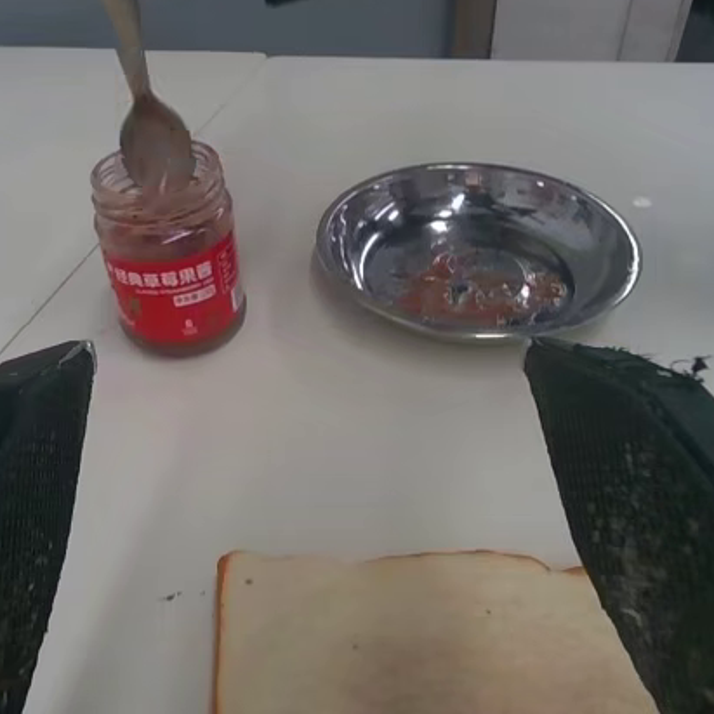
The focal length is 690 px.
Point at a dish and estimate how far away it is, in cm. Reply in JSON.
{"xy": [476, 249], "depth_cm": 35.0}
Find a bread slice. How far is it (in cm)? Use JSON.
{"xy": [421, 633], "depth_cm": 19.3}
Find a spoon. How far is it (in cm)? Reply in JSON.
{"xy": [143, 103], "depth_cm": 25.4}
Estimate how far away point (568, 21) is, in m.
0.863
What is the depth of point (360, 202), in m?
0.360
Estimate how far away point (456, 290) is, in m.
0.325
